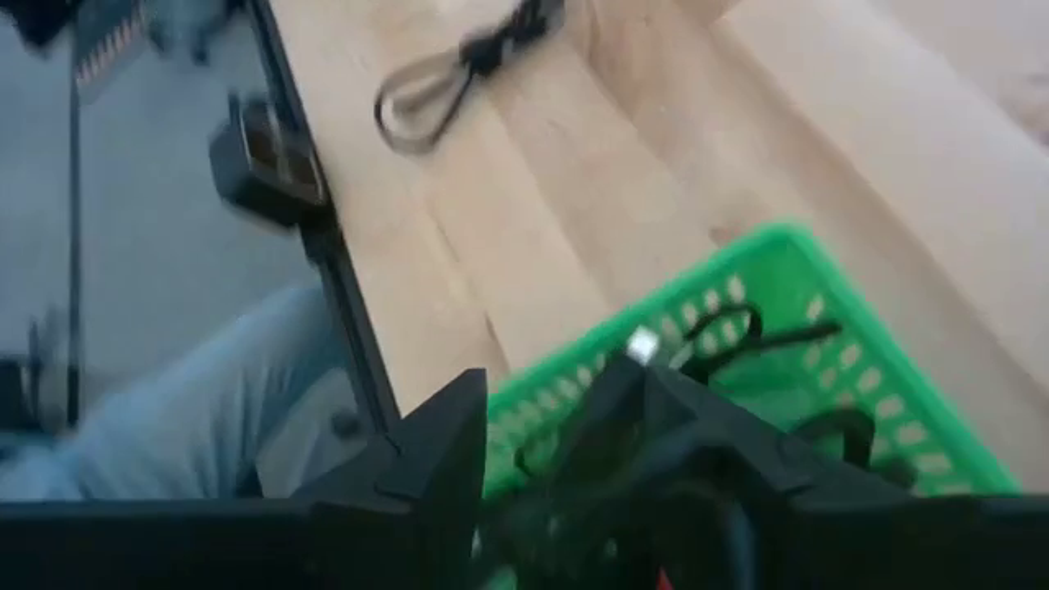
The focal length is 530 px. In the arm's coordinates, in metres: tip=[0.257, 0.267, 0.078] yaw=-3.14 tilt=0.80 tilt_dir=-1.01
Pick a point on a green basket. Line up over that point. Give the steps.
Green basket: pixel (774, 271)
Going straight down, the gripper lands at: (619, 402)
Gap right in the image ≈ 0.039 m
Gap up in the image ≈ 0.032 m
Image right, in the arm's axes = (cos(yaw), sin(yaw)) = (cos(-3.14), sin(-3.14)) = (-1.000, -0.002)
Image up, in the arm's axes = (-sin(yaw), cos(yaw)) = (0.002, -1.000)
Move = gap right × image right + gap up × image up = 0.039 × (-1.000, -0.002) + 0.032 × (0.002, -1.000) = (-0.039, -0.032) m
Goal = tip + move = (0.257, 0.267) + (-0.039, -0.032) = (0.218, 0.235) m
Distance to move = √((-0.039)² + (-0.032)²) = 0.050 m
Lined up to begin with (within 0.02 m)? 0.050 ≥ 0.02, so no
